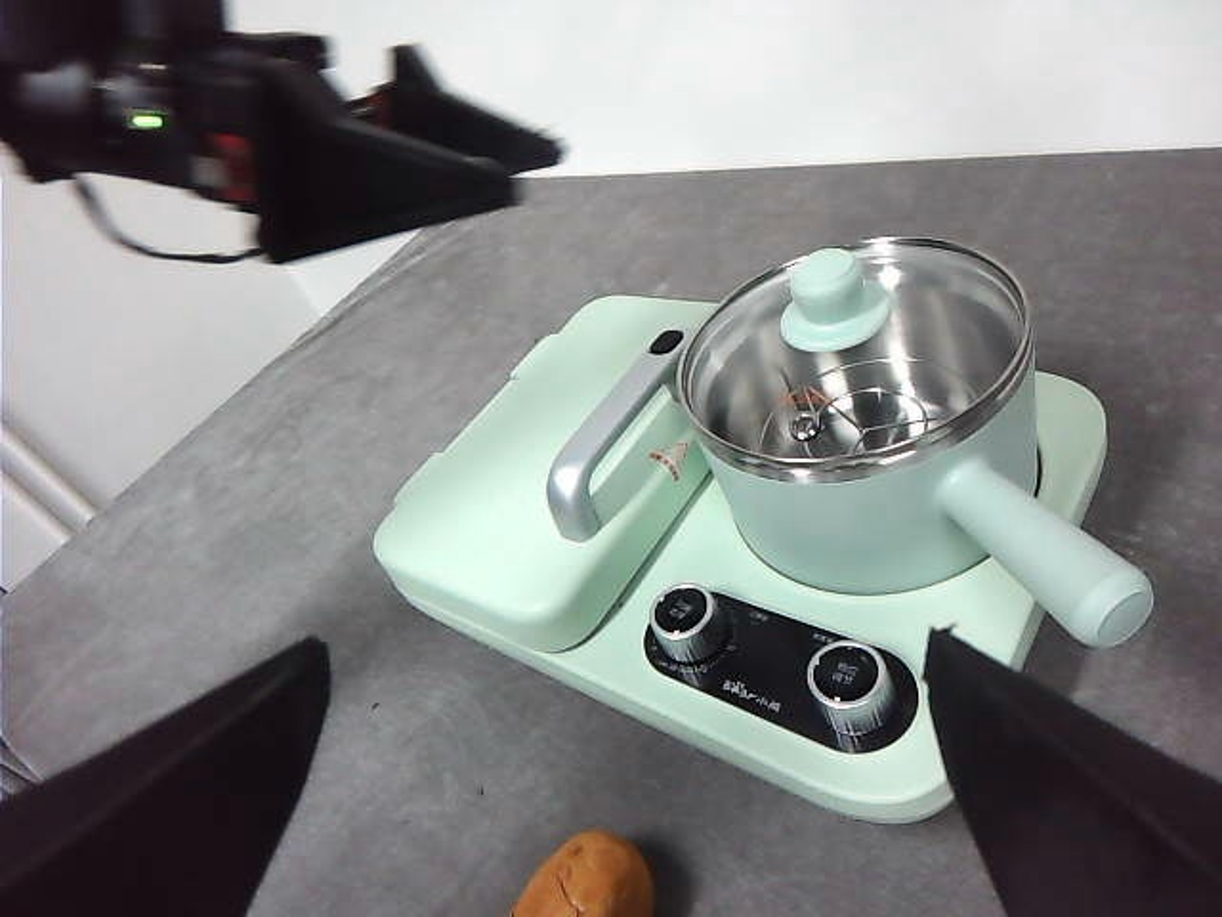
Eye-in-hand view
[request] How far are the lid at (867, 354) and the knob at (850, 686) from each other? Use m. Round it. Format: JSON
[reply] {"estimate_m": 0.14}
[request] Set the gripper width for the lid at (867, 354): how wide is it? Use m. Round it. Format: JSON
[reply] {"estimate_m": 0.10}
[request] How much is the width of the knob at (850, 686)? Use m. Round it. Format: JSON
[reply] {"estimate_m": 0.03}
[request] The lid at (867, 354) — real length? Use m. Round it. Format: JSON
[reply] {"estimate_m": 0.15}
